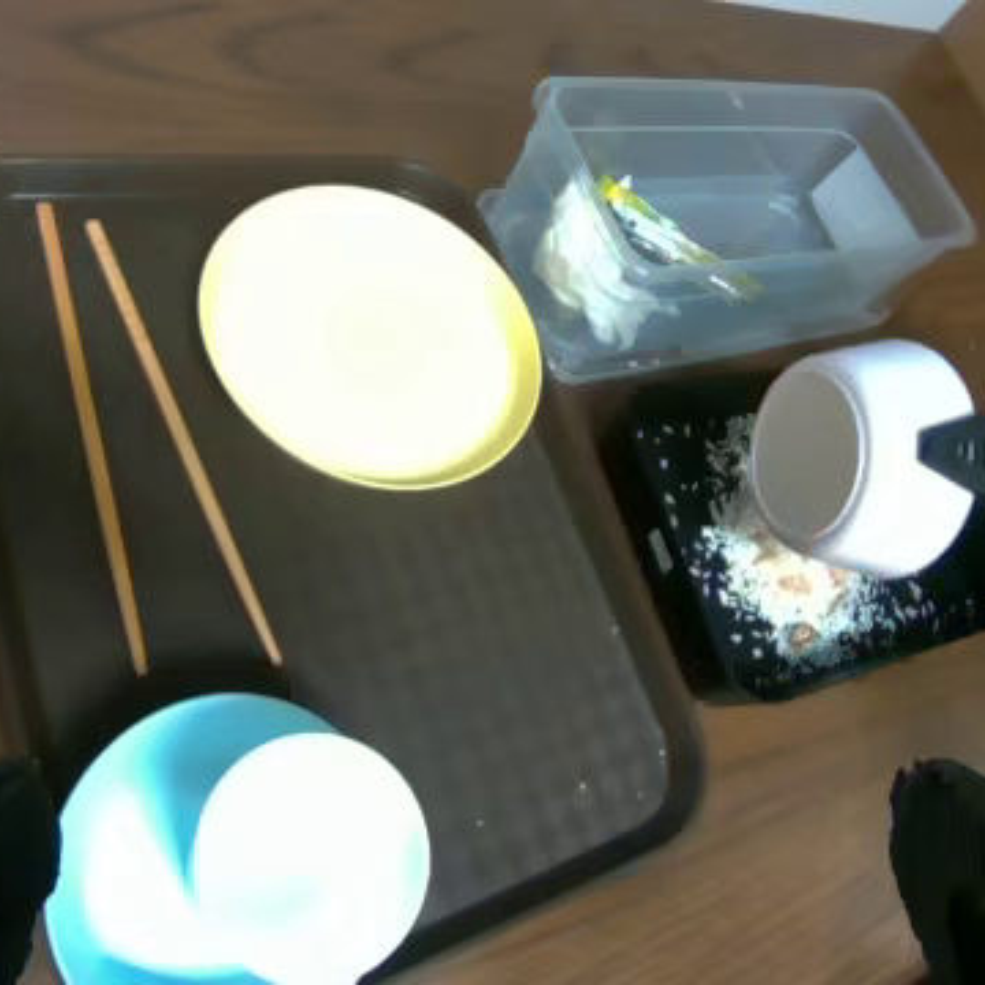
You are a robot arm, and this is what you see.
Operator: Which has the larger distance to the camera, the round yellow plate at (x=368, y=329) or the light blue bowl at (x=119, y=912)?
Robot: That's the round yellow plate.
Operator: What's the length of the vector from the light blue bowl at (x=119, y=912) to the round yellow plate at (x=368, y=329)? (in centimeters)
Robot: Looks like 29.7 cm.
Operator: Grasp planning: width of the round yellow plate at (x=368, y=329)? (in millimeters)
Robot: roughly 185 mm
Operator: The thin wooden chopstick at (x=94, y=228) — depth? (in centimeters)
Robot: It's 44.1 cm away.
